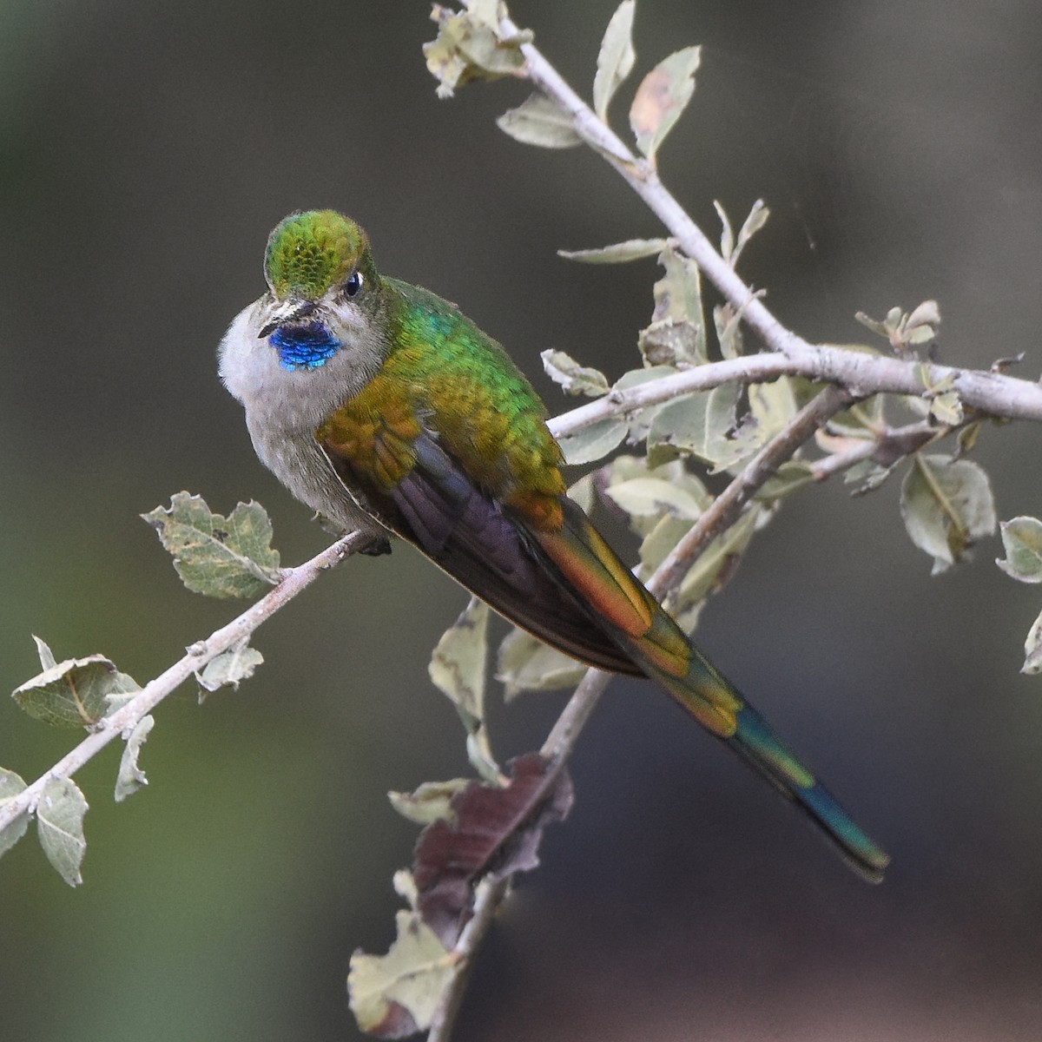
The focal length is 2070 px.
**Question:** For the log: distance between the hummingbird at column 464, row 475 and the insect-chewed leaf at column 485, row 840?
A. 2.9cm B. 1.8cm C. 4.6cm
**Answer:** C

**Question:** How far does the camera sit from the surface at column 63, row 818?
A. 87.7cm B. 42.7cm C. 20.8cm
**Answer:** C

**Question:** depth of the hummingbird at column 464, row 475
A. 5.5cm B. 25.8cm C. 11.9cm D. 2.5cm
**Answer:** B

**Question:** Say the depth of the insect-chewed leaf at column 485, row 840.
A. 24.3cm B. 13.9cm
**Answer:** A

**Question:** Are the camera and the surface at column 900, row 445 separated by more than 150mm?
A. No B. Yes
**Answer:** B

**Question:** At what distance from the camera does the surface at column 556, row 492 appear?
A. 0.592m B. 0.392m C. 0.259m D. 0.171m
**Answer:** C

